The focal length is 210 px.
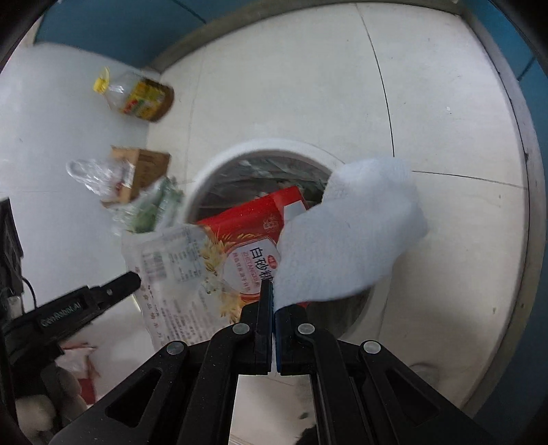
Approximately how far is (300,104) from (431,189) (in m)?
0.33

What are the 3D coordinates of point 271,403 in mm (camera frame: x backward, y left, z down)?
(-501, 5, 530)

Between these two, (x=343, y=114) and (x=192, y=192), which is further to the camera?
(x=343, y=114)

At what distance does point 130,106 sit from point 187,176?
1.228ft

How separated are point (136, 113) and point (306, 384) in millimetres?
1032

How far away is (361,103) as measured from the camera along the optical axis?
1.153ft

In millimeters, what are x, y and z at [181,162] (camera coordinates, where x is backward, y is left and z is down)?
(-608, 293, -220)

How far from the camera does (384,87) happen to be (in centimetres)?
32.1

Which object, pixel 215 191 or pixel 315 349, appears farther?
pixel 215 191

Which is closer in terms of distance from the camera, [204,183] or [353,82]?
[204,183]

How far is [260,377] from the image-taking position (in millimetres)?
510

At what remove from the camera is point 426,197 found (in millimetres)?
312

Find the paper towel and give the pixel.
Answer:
(349, 239)

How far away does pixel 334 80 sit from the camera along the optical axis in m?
0.37

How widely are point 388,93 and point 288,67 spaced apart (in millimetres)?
256

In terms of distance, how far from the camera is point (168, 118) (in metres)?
0.65

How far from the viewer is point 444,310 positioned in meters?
0.30

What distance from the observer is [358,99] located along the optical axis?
353 mm
